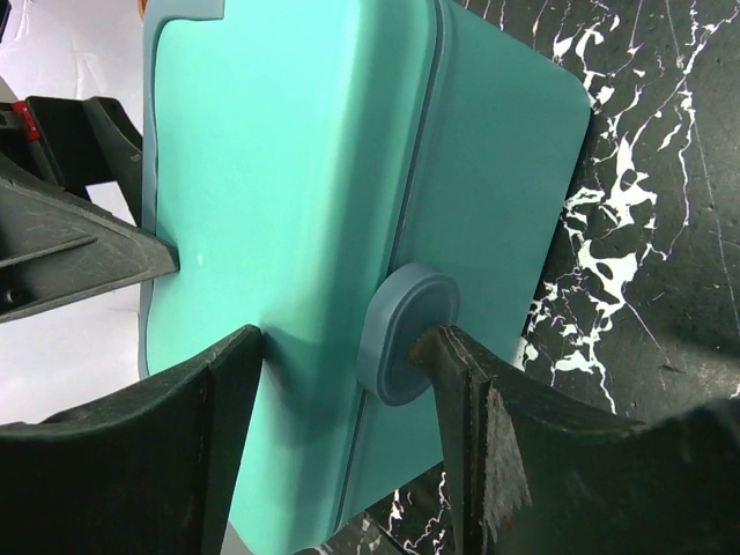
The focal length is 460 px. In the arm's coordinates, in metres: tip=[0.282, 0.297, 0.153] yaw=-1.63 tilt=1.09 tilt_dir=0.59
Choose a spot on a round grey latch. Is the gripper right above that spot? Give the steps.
Round grey latch: pixel (417, 300)
Where the gripper would land: (346, 333)
Gap right in the picture ≈ 0.018 m
Gap up in the picture ≈ 0.011 m
Picture right, in the arm's axes = (cos(yaw), sin(yaw)) = (cos(-1.63), sin(-1.63)) = (-0.059, -0.998)
Picture up, in the arm's axes = (-sin(yaw), cos(yaw)) = (0.998, -0.059)
Move = gap right × picture right + gap up × picture up = 0.018 × (-0.059, -0.998) + 0.011 × (0.998, -0.059) = (0.010, -0.019) m
New position = tip + move = (0.282, 0.297) + (0.010, -0.019) = (0.292, 0.278) m
Length of the move = √(0.010² + (-0.019)²) = 0.021 m
Lined up (within 0.02 m)? 0.021 ≥ 0.02, so no
